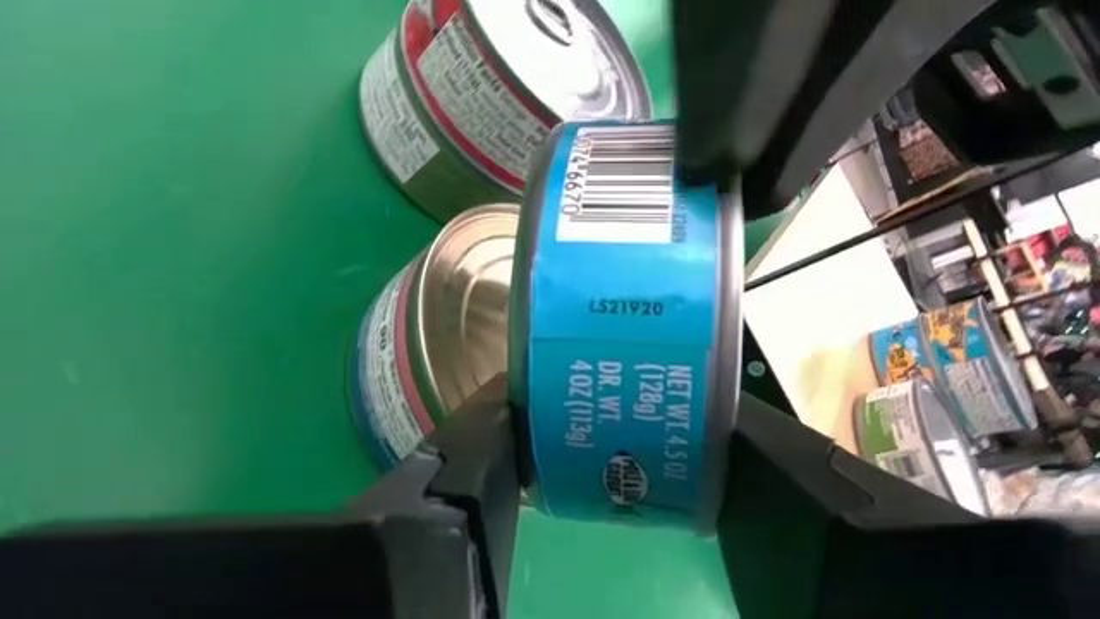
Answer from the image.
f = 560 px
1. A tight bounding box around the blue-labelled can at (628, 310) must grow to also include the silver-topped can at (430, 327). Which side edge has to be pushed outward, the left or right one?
left
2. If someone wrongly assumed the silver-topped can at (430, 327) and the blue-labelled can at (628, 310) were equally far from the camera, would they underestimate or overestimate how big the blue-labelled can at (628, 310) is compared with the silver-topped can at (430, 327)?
overestimate
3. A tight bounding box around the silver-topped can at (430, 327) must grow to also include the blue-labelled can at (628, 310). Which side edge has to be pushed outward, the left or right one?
right
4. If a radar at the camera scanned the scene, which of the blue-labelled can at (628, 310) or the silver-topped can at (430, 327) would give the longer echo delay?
the silver-topped can
